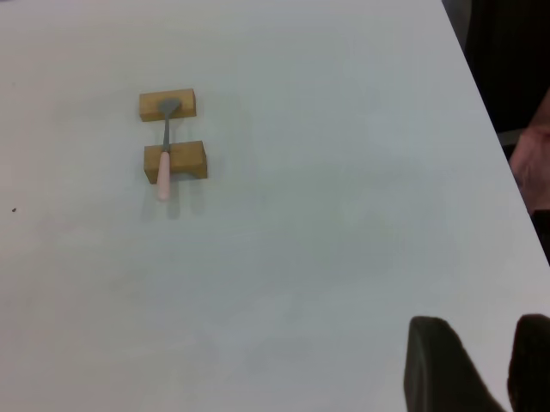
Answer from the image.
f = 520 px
Question: Work out how far pixel <396, 215> is from the camera's viewpoint. Answer in a sentence.
Answer: The distance from the camera to pixel <396, 215> is 522 millimeters.

Question: am i right that pixel <208, 113> is further from camera than pixel <397, 339>
Reply YES or NO.
Answer: YES

Question: Which one is deeper in the image, pixel <93, 108> or pixel <362, 285>? Answer in a sentence.
Answer: In terms of distance to the camera, between pixel <362, 285> and pixel <93, 108> the larger belongs to pixel <93, 108>.

